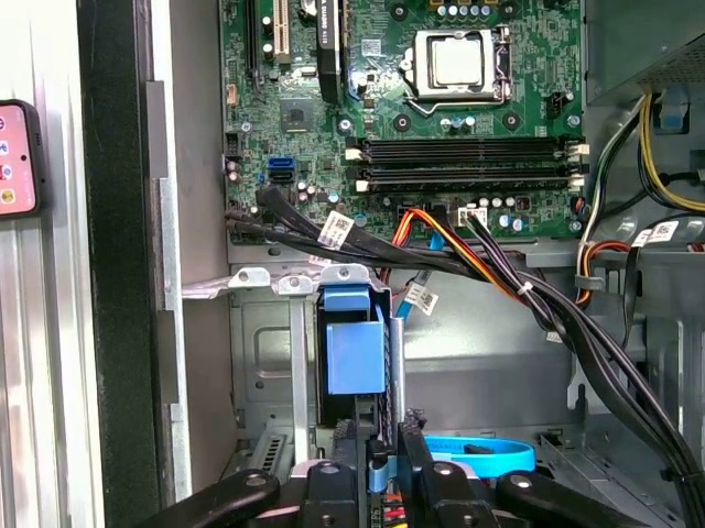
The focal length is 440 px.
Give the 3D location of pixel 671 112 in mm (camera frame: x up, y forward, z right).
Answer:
(111, 307, 227)

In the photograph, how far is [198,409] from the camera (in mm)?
225

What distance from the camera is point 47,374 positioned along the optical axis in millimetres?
313

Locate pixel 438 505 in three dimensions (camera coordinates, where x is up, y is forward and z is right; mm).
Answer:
(-49, 89, 18)

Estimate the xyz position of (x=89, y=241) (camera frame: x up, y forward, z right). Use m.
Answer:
(0.009, 0.138, -0.084)

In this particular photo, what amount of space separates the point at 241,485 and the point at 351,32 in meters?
0.28

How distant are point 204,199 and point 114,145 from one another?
0.367 ft

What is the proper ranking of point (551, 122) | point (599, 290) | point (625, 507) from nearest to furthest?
point (625, 507), point (599, 290), point (551, 122)

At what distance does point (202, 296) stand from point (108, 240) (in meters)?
0.04

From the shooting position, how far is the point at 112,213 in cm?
13.8

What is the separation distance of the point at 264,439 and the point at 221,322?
87 millimetres

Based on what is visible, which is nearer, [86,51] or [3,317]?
[86,51]

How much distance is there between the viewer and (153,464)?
141 millimetres

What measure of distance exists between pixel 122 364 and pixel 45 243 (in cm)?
22.9

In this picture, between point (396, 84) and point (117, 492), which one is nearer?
point (117, 492)

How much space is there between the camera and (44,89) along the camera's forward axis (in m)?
0.30

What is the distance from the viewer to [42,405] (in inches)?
12.39

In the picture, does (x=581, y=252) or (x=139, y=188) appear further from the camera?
(x=581, y=252)

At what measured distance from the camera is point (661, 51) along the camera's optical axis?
0.771 feet

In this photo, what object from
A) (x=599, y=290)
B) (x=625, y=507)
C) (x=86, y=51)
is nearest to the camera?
(x=86, y=51)

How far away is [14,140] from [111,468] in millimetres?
262

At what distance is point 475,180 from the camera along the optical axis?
0.26 metres

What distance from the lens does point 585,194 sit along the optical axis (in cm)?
30.3
